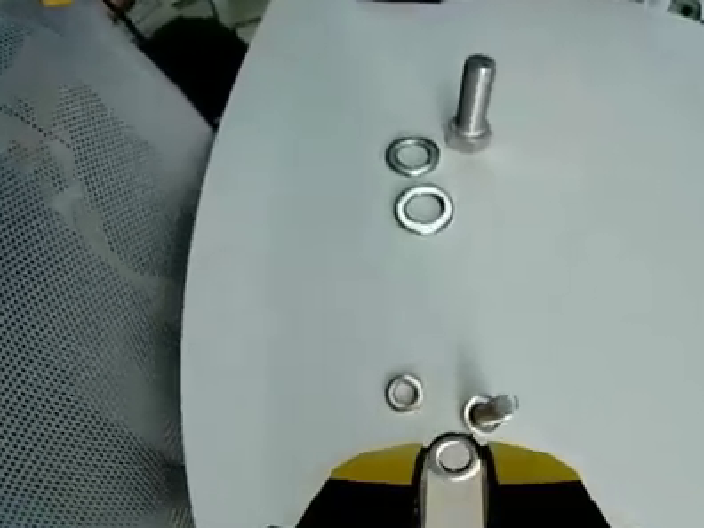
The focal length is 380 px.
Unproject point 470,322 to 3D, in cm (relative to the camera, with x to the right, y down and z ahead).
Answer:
(6.1, 3.1, 18.7)

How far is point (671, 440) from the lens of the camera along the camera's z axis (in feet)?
0.438

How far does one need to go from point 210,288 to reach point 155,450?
0.367 feet

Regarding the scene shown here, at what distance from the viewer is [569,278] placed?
188 mm

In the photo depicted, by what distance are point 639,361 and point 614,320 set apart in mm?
29

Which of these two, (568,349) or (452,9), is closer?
(568,349)

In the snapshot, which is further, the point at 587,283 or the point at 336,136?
the point at 336,136

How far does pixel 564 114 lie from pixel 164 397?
0.361 metres

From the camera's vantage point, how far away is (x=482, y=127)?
22.5cm

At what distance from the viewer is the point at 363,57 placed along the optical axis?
0.305 meters

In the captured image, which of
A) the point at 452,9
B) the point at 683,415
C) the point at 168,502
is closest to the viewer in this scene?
the point at 683,415

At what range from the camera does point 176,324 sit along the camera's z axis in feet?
0.816

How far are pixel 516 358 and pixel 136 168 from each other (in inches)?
10.89

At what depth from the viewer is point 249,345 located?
0.663 feet

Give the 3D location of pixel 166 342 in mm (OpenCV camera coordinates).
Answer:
(-133, 51, 234)

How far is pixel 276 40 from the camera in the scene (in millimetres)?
346

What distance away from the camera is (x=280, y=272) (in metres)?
0.218

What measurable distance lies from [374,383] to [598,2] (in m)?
0.565

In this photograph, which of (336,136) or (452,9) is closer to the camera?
(336,136)

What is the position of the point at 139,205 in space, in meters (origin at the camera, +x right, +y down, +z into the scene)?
(-0.155, -0.041, 0.235)

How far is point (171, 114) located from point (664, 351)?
38.2 centimetres

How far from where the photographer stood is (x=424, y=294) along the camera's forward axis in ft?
0.650

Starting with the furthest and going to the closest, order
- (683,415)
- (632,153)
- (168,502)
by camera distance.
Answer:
1. (632,153)
2. (168,502)
3. (683,415)
